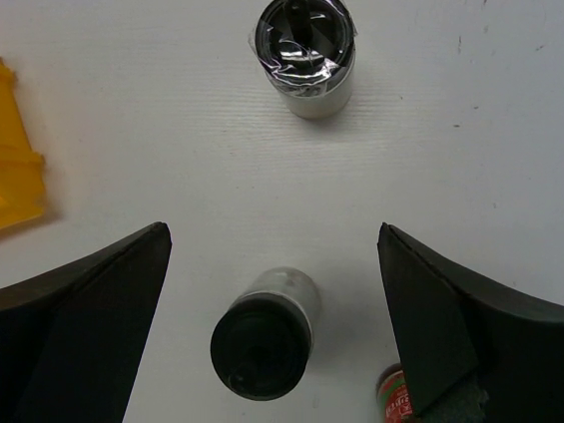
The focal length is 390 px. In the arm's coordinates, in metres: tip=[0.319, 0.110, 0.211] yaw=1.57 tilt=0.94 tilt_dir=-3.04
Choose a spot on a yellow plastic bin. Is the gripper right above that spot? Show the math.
Yellow plastic bin: pixel (6, 184)
Spot straight below the gripper: (315, 218)
Offset right in the image ≈ -0.257 m
Offset up in the image ≈ 0.028 m
Image right, in the arm's axes = (cos(yaw), sin(yaw)) = (cos(1.57), sin(1.57)) = (0.001, 1.000)
Image up, in the arm's axes = (-sin(yaw), cos(yaw)) = (-1.000, 0.001)
Move = offset right · image right + offset up · image up = -0.257 · (0.001, 1.000) + 0.028 · (-1.000, 0.001) = (-0.028, -0.257) m
New position = tip + move = (0.319, 0.110) + (-0.028, -0.257) = (0.291, -0.147) m
Length of the move = √((-0.028)² + (-0.257)²) = 0.259 m
Lined up (within 0.02 m)? 0.259 ≥ 0.02, so no
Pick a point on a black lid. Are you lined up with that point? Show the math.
Black lid: pixel (260, 348)
Spot straight below the gripper: (315, 218)
Offset right in the image ≈ -0.025 m
Offset up in the image ≈ -0.076 m
Image right, in the arm's axes = (cos(yaw), sin(yaw)) = (cos(1.57), sin(1.57)) = (0.001, 1.000)
Image up, in the arm's axes = (-sin(yaw), cos(yaw)) = (-1.000, 0.001)
Move = offset right · image right + offset up · image up = -0.025 · (0.001, 1.000) + (-0.076) · (-1.000, 0.001) = (0.076, -0.025) m
New position = tip + move = (0.319, 0.110) + (0.076, -0.025) = (0.395, 0.085) m
Length of the move = √(0.076² + (-0.025)²) = 0.080 m
Lined up (within 0.02 m)? 0.080 ≥ 0.02, so no
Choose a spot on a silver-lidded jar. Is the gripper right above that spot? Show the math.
Silver-lidded jar: pixel (303, 46)
Spot straight below the gripper: (315, 218)
Offset right in the image ≈ 0.002 m
Offset up in the image ≈ 0.106 m
Image right, in the arm's axes = (cos(yaw), sin(yaw)) = (cos(1.57), sin(1.57)) = (0.001, 1.000)
Image up, in the arm's axes = (-sin(yaw), cos(yaw)) = (-1.000, 0.001)
Move = offset right · image right + offset up · image up = 0.002 · (0.001, 1.000) + 0.106 · (-1.000, 0.001) = (-0.106, 0.002) m
New position = tip + move = (0.319, 0.110) + (-0.106, 0.002) = (0.213, 0.112) m
Length of the move = √((-0.106)² + 0.002²) = 0.106 m
Lined up (within 0.02 m)? 0.106 ≥ 0.02, so no
